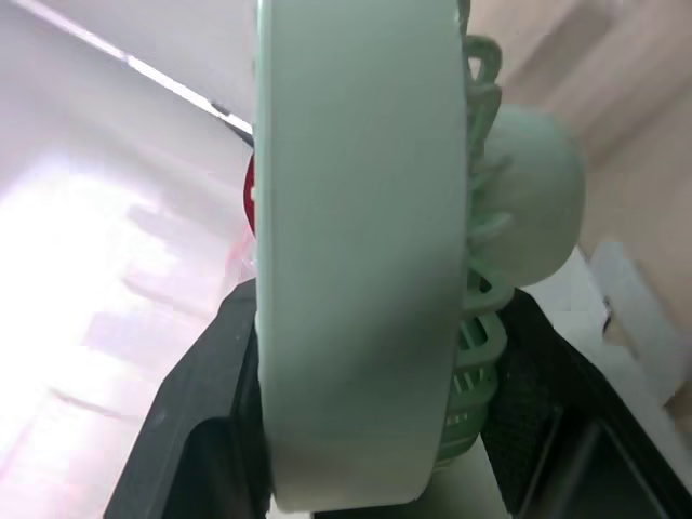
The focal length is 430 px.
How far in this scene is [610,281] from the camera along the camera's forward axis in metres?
0.177

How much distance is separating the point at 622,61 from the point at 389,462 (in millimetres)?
260

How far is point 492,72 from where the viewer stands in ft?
0.241

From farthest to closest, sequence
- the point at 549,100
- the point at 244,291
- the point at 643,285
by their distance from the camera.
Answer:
the point at 549,100 → the point at 643,285 → the point at 244,291

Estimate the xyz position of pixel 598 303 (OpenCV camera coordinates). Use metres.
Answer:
(0.106, 0.020, 0.177)

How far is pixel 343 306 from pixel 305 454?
0.077 ft

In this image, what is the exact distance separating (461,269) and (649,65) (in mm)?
230

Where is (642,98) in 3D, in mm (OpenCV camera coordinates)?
(144, -76, 205)

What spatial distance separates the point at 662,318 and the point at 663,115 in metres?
0.099

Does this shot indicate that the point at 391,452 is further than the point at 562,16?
No

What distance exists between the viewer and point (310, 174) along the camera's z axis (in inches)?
2.04

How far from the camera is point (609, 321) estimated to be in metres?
0.170

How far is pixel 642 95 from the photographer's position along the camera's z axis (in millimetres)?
206

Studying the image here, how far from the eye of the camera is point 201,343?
0.065 metres

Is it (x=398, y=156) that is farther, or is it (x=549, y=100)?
(x=549, y=100)

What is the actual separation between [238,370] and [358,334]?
0.019 m

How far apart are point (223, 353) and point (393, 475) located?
1.25 inches

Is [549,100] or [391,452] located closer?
[391,452]

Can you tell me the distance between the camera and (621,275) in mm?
174

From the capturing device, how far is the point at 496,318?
2.66 inches

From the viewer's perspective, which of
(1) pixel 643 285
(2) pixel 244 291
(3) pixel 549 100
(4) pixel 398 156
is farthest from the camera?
(3) pixel 549 100

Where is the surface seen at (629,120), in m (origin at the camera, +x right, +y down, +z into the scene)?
(0.139, -0.066, 0.207)

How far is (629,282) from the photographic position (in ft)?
0.556
